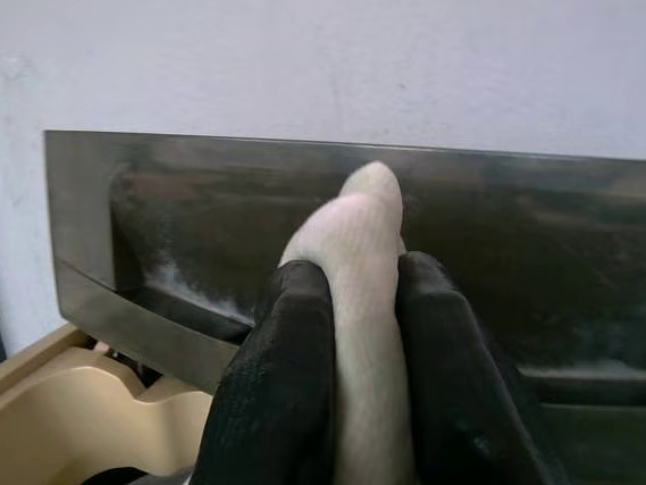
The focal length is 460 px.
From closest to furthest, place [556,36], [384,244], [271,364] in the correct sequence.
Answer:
[271,364], [384,244], [556,36]

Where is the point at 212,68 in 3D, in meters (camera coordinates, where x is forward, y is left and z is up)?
(0.382, 0.092, 0.145)

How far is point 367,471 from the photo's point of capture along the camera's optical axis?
0.200ft

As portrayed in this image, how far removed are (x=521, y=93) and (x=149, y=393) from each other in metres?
0.339

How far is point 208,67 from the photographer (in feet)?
1.256

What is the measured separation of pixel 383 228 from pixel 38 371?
1.107 feet

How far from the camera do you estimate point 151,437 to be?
1.105 feet

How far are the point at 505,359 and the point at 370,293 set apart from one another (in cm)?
2.1

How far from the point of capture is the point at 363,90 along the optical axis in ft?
1.141

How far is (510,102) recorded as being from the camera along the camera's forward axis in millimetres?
317

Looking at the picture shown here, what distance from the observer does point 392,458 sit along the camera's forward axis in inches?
2.42

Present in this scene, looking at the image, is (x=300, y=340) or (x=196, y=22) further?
(x=196, y=22)

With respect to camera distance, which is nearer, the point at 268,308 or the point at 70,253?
the point at 268,308

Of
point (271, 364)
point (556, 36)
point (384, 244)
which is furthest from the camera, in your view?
point (556, 36)

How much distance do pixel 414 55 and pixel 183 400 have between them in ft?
0.979

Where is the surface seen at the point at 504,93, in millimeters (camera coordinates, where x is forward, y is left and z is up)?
(317, -125, 102)

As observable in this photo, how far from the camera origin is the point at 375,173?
6.02 inches

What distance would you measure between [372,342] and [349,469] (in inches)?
0.68

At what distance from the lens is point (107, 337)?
32.6 cm

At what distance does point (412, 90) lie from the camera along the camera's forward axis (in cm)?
33.7

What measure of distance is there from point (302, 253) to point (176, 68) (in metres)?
0.368

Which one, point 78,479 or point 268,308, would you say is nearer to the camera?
point 268,308

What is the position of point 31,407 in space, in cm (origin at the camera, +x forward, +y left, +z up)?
(31.4, 20.2, -11.4)
